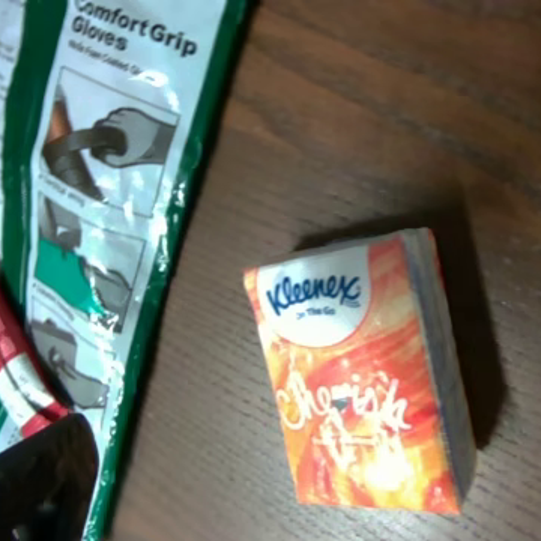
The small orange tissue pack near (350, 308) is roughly 2.1 in across.
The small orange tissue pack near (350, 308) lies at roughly 4.9 in from the camera.
